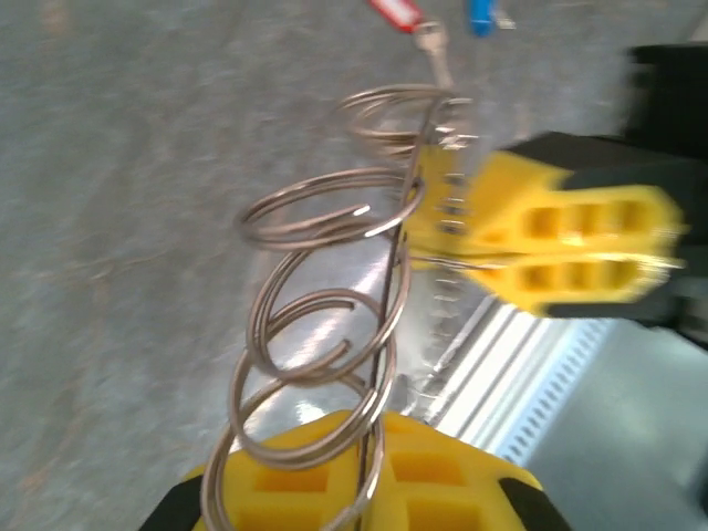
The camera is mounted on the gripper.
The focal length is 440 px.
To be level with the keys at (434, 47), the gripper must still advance 0.326 m.
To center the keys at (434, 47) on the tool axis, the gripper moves 0.063 m right and 0.079 m up.
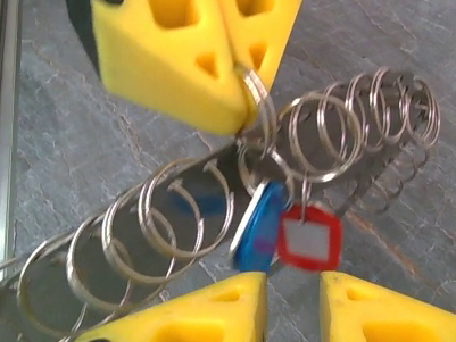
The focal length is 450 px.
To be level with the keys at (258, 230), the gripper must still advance 0.018 m.
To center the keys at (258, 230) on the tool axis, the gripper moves 0.009 m left and 0.002 m up.
